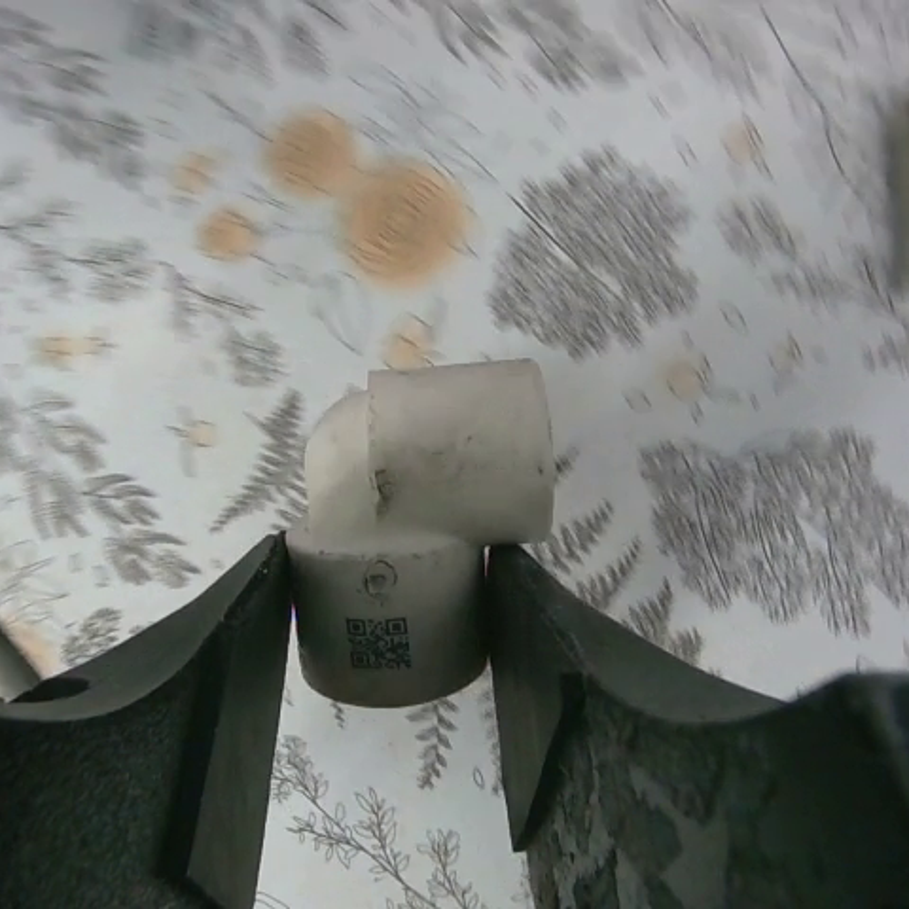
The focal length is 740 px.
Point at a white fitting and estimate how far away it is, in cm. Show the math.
Pixel: (430, 464)
Edges: (411, 372), (434, 697)
Span in the image = √((434 - 411)² + (697 - 372)²) = 326 px
Actual span ≈ 5.6 cm
Distance = focal length · actual span / span in the image = 740 · 5.6 / 326 = 12.7 cm
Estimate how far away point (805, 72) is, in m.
0.210
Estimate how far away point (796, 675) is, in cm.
18.7
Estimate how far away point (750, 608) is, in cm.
19.2
